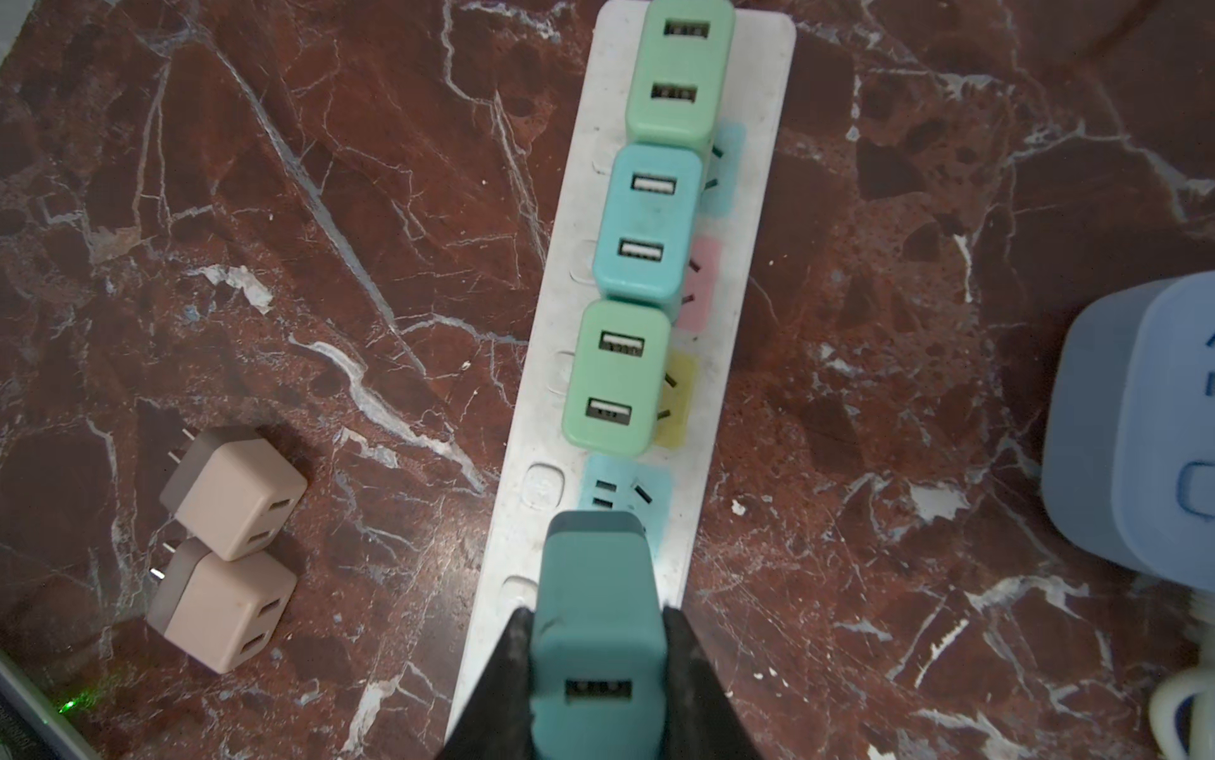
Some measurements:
- A horizontal scan of the image sees the beige charger at (239, 489) before the white power strip at (766, 65). At which edge, left or right, does the scan finish?
- Right.
- Treating the image as a 2D array with row 0 at the bottom, is the beige charger at (239, 489) in a higher-numbered row than the white power strip at (766, 65)?
- No.
- Turn this picture upside down. Is the beige charger at (239, 489) then on the right or left of the inner green charger at (614, 379)?
- Right.
